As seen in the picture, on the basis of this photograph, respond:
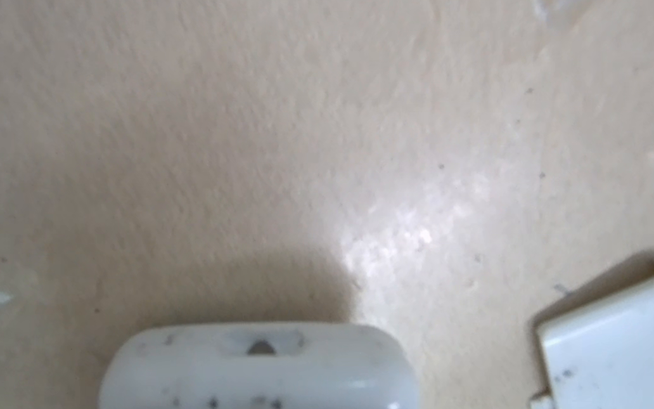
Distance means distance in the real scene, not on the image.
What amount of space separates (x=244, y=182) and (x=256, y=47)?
0.020 m

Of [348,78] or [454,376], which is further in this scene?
[454,376]

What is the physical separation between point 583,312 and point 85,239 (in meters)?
0.102

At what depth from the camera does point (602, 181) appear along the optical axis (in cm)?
9.3

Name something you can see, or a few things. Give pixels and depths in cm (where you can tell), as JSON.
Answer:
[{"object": "white remote control", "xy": [256, 396]}, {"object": "loose white battery cover", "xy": [617, 370], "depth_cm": 10.7}]

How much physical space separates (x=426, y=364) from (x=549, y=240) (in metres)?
0.034

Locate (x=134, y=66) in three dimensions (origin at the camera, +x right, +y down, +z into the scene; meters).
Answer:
(-0.029, -0.019, 0.061)

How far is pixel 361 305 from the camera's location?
0.086 metres

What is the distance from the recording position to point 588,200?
93 mm

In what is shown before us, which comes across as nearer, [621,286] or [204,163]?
[204,163]

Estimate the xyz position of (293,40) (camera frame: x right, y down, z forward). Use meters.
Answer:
(-0.006, -0.023, 0.067)

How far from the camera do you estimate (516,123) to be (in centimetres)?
8.4

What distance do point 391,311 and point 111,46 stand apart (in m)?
0.067

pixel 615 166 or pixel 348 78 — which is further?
pixel 615 166

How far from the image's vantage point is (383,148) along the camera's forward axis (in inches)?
3.03

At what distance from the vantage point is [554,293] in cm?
9.8

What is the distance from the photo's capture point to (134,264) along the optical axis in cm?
6.9

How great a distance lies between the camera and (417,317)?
9.1 centimetres
